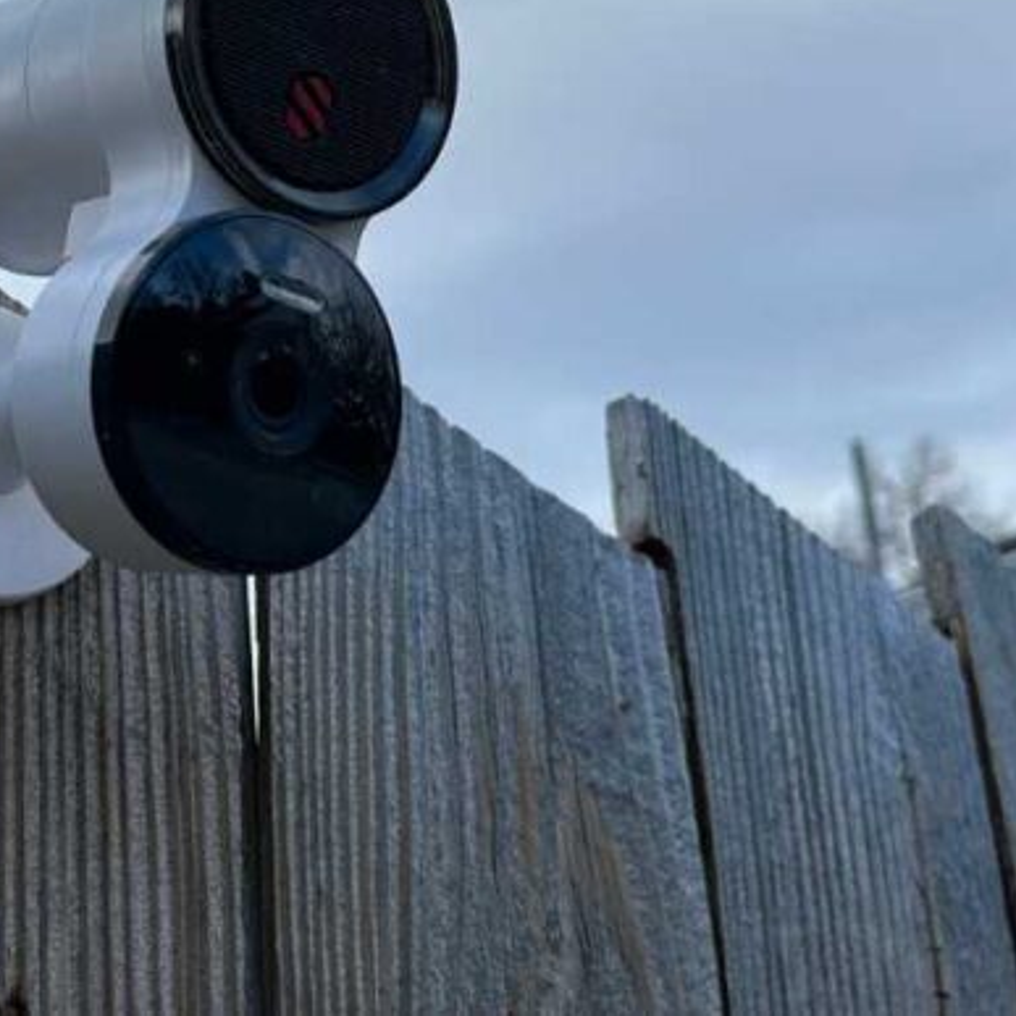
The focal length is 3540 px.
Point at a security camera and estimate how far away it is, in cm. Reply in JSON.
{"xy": [156, 255], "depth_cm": 61.4}
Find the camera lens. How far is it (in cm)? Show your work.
Location: (248, 395)
Edges: (232, 213), (261, 573)
Apparent size = √((261 − 232)² + (573 − 213)²) = 361 px
Actual size ≈ 6.3 cm
Distance = focal length × actual size ÷ apparent size = 3540 × 6.3 ÷ 361 = 61.8 cm
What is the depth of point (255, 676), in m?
0.728
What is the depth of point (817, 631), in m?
0.898
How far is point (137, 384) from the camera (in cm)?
60.7
